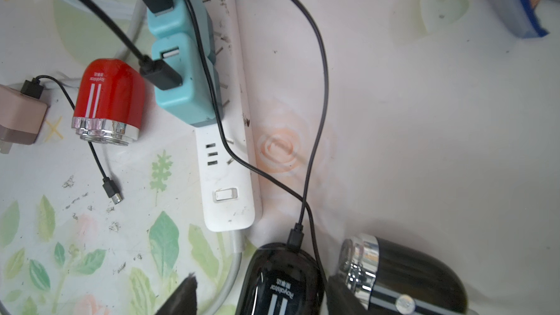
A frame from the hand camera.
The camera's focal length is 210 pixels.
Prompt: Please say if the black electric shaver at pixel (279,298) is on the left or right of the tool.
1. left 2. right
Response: 2

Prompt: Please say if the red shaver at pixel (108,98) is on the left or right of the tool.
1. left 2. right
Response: 1

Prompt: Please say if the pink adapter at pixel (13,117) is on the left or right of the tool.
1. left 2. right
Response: 1

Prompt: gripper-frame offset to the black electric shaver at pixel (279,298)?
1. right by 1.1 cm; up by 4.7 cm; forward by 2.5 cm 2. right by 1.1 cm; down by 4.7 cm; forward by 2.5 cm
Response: 2

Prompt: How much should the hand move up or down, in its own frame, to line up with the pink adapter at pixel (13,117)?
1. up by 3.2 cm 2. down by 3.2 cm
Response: 1

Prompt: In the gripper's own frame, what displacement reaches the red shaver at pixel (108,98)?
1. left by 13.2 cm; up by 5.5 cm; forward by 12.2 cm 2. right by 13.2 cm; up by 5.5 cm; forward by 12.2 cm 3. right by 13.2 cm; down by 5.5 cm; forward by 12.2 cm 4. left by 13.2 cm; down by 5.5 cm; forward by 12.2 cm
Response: 1

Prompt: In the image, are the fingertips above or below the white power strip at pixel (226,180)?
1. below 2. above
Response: 1

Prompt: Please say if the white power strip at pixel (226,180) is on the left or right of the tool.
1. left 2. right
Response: 1

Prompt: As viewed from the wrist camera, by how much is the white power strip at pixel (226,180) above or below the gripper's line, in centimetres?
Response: Up by 0.7 cm.

